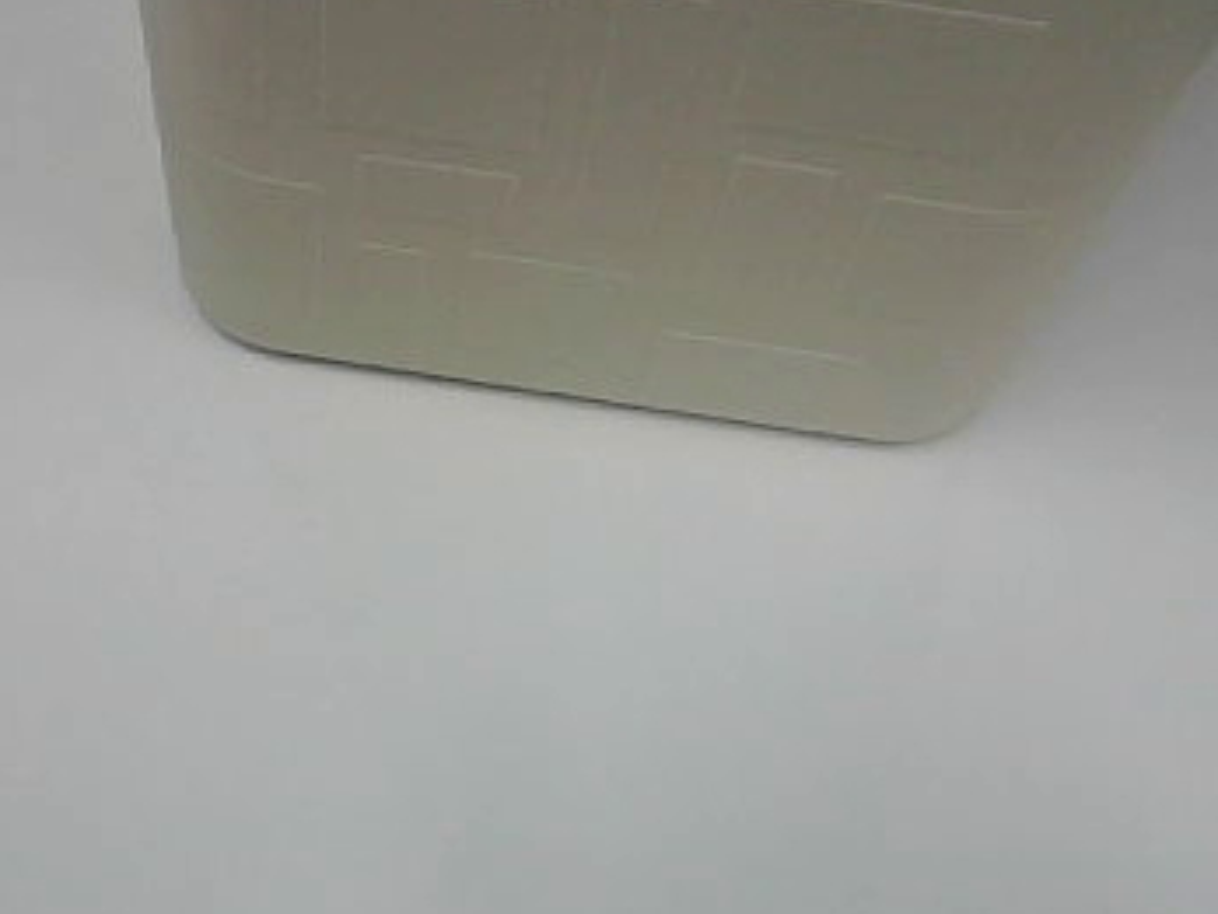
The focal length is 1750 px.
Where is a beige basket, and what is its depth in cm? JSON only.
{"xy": [684, 117], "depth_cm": 36.7}
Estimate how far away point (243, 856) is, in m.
0.385
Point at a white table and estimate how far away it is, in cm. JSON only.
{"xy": [369, 852], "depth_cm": 38.8}
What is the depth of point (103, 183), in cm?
49.2
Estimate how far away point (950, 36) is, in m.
0.341
